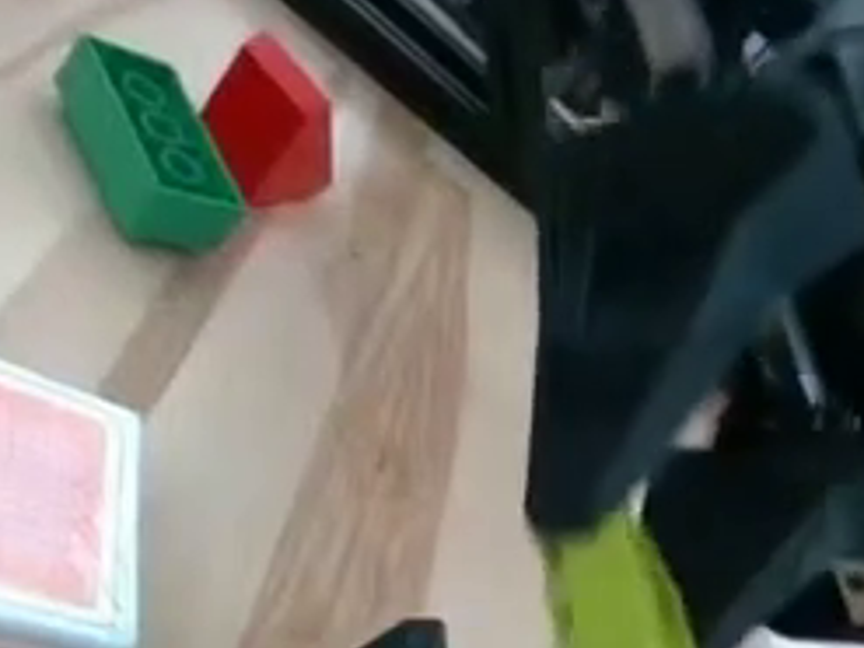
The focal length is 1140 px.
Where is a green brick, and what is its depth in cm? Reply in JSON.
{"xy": [131, 120], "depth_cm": 33.6}
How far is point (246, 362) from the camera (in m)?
0.34
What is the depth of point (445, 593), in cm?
33.6
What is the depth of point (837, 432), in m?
0.23
